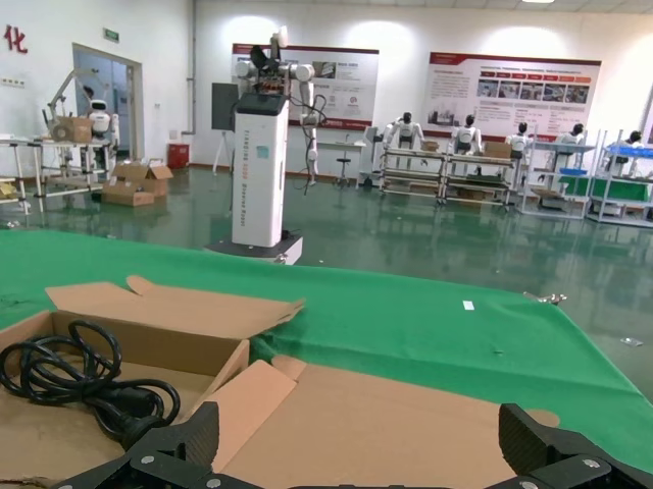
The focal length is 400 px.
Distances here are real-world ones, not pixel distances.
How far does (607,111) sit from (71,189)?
758.0 centimetres

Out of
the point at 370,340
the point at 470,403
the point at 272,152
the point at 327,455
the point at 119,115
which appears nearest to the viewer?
the point at 327,455

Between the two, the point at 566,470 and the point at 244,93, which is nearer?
the point at 566,470

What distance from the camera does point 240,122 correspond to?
2.467 metres

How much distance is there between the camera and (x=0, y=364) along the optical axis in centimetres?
40.2

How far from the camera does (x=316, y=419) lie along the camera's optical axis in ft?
1.248

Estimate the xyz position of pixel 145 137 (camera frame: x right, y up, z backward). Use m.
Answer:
(-2.932, 1.760, -6.355)

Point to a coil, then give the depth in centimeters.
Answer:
(71, 382), 39.1 centimeters

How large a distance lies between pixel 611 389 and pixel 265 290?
0.524 meters

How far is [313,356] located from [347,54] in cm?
661.5

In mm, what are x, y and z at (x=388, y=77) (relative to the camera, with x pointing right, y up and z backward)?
(950, 2702, -6360)

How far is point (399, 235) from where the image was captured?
4.262 meters

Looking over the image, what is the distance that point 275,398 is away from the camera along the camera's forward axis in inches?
15.77

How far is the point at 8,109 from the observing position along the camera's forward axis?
4.562m

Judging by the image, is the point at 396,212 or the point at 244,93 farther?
the point at 396,212

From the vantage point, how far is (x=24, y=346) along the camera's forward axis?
39.8cm

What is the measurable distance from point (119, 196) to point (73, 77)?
1803 mm

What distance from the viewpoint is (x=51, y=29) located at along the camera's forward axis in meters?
4.834
